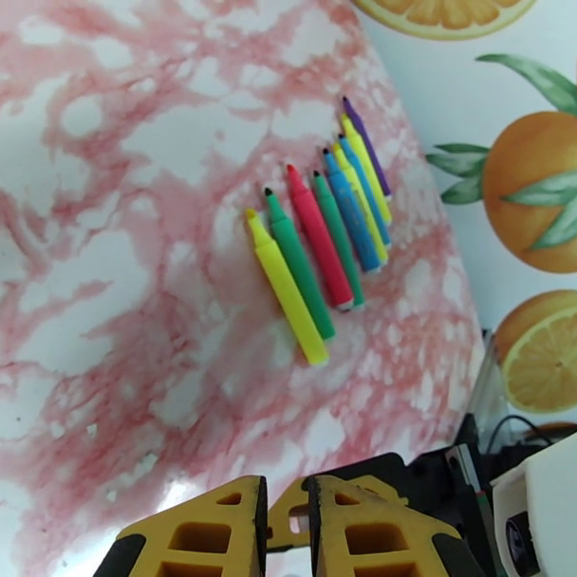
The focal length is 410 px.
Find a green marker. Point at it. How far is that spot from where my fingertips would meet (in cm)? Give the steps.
Where the fingertips would meet: pixel (297, 491), depth ≈ 9.0 cm
Green marker: pixel (329, 211), depth ≈ 32.5 cm
Ahead = object depth - fingertip depth = 32.5 - 9.0 = 23.5 cm
Right of the fingertips ≈ 3.2 cm
Down from the fingertips ≈ -11.6 cm
Total distance = sqrt(ahead^2 + right^2 + down^2) = sqrt(23.5^2 + 3.2^2 + (-11.6)^2) = 26.4 cm
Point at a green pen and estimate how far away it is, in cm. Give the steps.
Position in the image: (282, 227)
Opposite edges: (265, 190), (330, 337)
Size in the image = sqrt((330 - 265)^2 + (337 - 190)^2) = 161 px
Actual size ≈ 11.8 cm
Distance from the camera = focal length * actual size / size in the image = 410 * 11.8 / 161 = 30.0 cm
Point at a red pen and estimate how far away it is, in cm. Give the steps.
Position in the image: (303, 199)
Opposite edges: (290, 165), (347, 308)
Size in the image = sqrt((347 - 290)^2 + (308 - 165)^2) = 154 px
Actual size ≈ 12.3 cm
Distance from the camera = focal length * actual size / size in the image = 410 * 12.3 / 154 = 32.7 cm
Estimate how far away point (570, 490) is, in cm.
5.3
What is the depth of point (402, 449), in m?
0.382
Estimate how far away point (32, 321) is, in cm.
16.2
